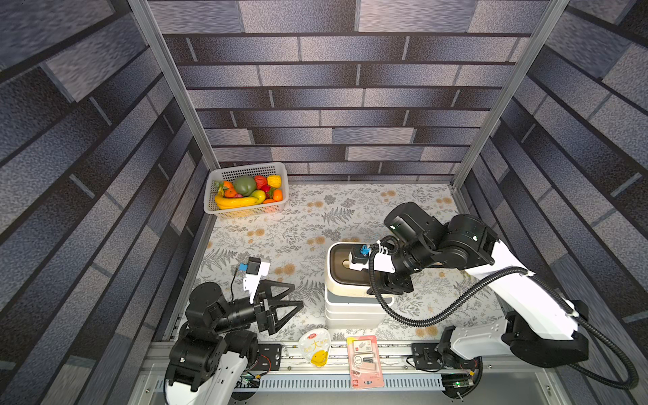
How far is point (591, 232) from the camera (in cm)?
62.4
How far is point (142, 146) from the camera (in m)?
0.73
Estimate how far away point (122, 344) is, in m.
0.66
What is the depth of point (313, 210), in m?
1.13
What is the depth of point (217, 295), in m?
0.47
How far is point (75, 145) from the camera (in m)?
0.53
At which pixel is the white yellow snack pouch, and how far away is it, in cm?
(314, 344), 69.8 cm
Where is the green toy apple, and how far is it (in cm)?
(260, 194), 106.8 cm
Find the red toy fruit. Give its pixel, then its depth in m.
(261, 181), 1.152 m
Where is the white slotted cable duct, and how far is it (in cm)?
(320, 382), 72.1 cm
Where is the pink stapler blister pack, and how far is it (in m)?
(363, 353), 0.751 m
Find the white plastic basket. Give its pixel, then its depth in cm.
(244, 190), 108.9 cm
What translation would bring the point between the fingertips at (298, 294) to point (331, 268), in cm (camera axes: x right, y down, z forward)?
8.0, -6.6, -1.4
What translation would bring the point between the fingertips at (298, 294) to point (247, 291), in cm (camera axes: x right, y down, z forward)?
-10.8, -2.3, -4.1
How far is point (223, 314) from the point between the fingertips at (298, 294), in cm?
16.6
